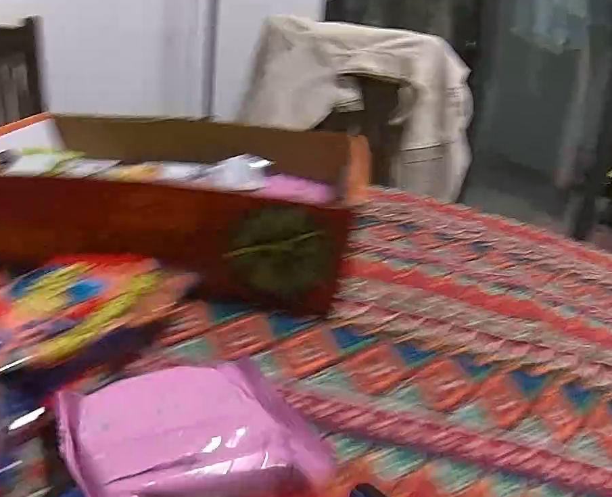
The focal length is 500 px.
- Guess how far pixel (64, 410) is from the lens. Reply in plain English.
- 15.4 cm.
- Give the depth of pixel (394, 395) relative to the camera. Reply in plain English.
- 23.0 cm.
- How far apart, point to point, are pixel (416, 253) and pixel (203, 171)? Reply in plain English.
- Best guess: 19.7 cm.
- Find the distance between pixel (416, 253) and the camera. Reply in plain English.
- Close to 40.4 cm.
